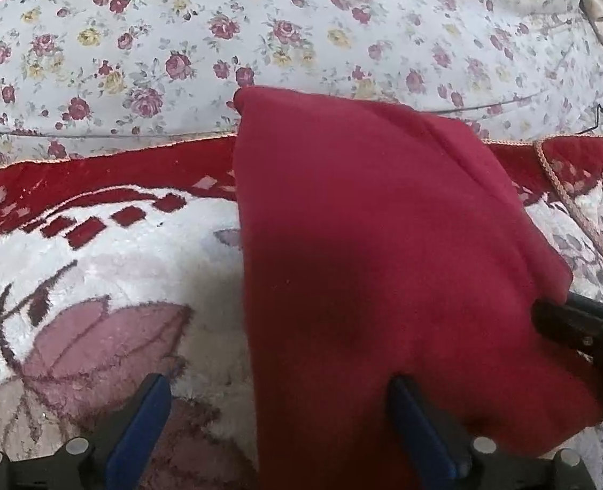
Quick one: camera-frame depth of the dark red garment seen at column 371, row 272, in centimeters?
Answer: 13.3 centimeters.
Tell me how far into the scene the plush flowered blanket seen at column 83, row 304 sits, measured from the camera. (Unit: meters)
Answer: 0.147 meters.
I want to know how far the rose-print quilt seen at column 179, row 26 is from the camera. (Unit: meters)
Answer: 0.261 meters.
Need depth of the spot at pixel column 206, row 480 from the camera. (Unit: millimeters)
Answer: 99 millimeters.
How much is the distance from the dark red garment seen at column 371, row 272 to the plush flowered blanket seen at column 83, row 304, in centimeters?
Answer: 14.8 centimeters.
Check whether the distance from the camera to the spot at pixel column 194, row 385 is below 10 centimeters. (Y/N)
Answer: N.
